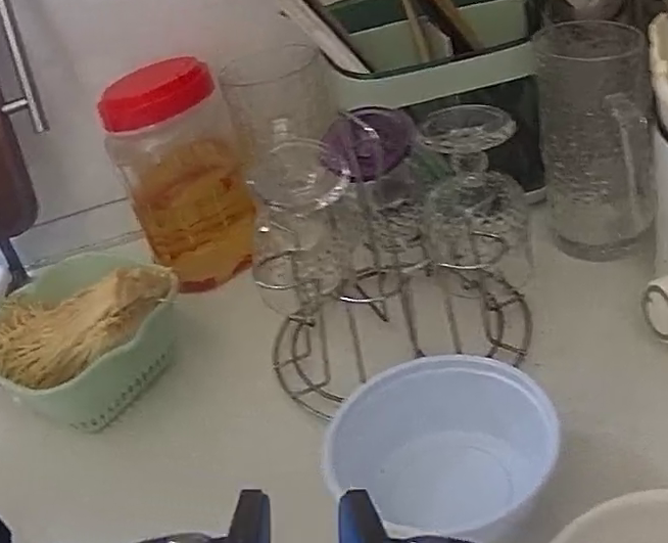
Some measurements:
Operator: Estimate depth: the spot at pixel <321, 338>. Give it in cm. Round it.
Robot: 51 cm
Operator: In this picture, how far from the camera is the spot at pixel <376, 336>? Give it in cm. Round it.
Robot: 50 cm
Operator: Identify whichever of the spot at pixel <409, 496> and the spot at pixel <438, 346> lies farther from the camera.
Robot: the spot at pixel <438, 346>
